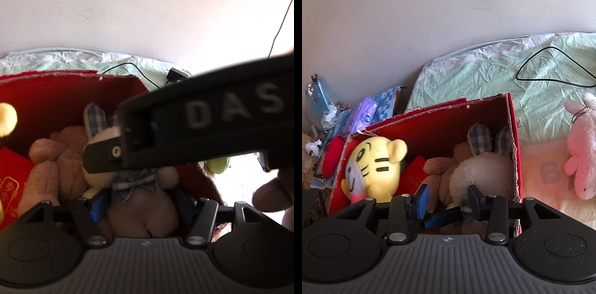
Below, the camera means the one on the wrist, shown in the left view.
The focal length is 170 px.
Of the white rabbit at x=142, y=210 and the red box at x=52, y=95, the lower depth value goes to the white rabbit.
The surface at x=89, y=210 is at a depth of 3.8 inches.
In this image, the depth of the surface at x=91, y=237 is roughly 2.4 inches.
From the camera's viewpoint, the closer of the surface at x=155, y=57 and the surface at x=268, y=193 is the surface at x=268, y=193.
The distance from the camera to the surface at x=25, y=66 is 12.2 inches.
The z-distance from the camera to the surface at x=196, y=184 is 5.5 inches.
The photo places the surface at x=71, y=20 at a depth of 13.8 inches.
